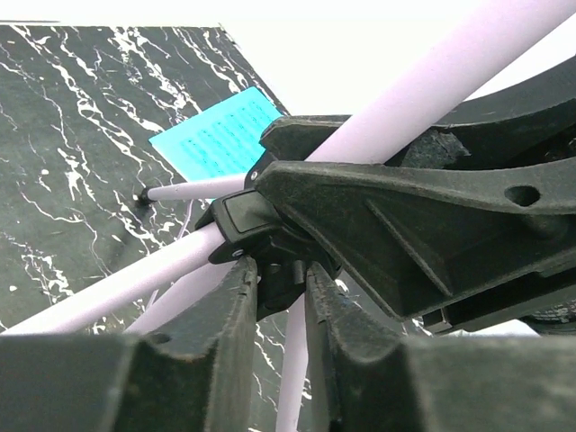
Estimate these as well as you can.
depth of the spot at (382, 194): 12 centimeters
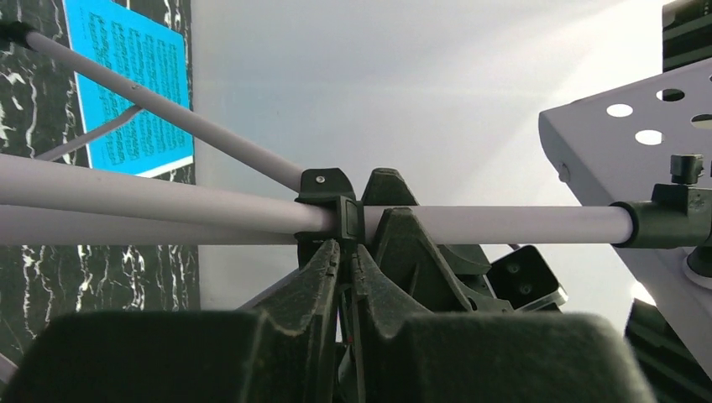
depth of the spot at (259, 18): 73 centimeters
